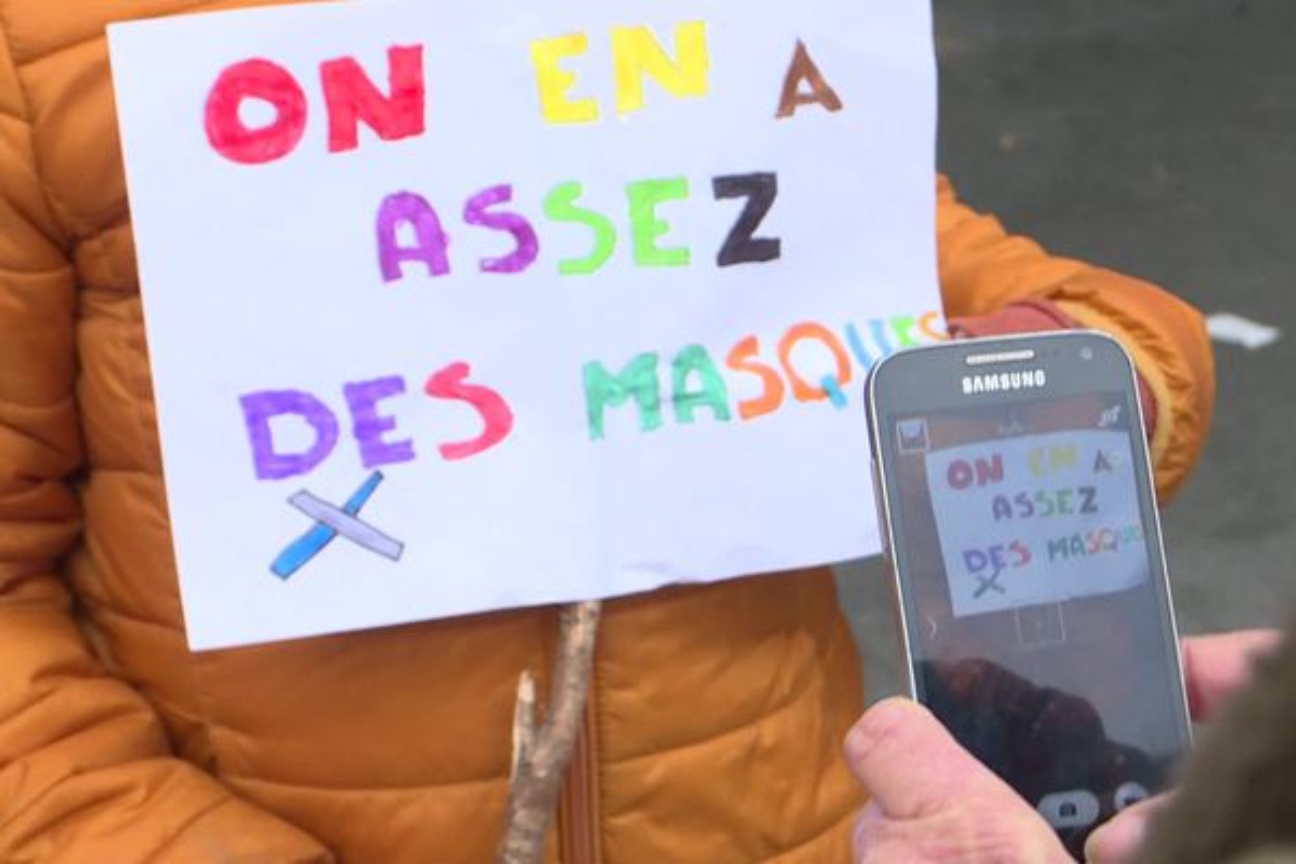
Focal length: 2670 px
What's the grasp width for the red letter at (370, 100)? Report lengths in m.
0.05
how wide would u say the purple letter at (266, 439) is
Report lengths in m.
0.05
Determine the physical width of the green letter at (584, 217). Report lengths in m.
0.03
